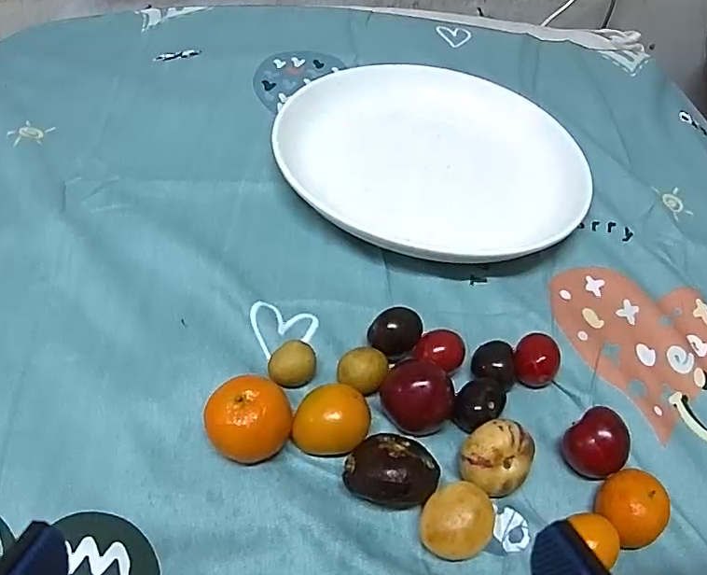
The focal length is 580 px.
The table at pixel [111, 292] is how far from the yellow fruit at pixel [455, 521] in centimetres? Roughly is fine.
26
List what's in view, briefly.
Plate, assorted fruits, patterned cloth, gripper tips, cables
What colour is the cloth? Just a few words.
Muted teal
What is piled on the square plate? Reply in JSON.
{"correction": "The plate is rounded, not square, and nothing is on it."}
